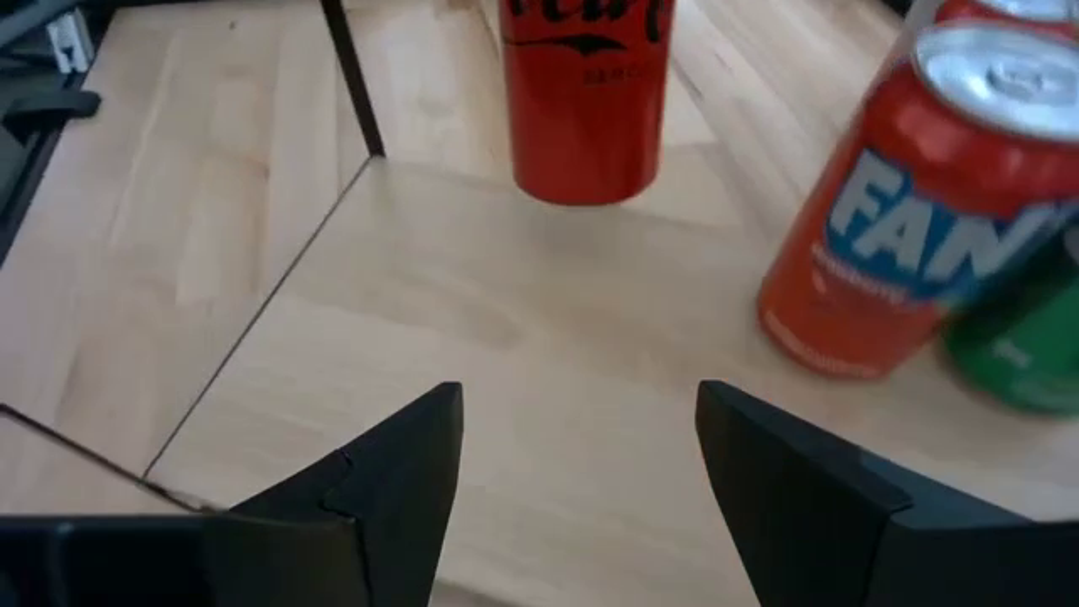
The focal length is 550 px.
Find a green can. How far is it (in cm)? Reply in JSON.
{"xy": [1014, 338], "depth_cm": 20.1}
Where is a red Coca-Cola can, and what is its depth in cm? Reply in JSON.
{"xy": [585, 48], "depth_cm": 18.7}
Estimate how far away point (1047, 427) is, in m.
0.217
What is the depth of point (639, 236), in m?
0.280
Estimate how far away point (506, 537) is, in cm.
19.2
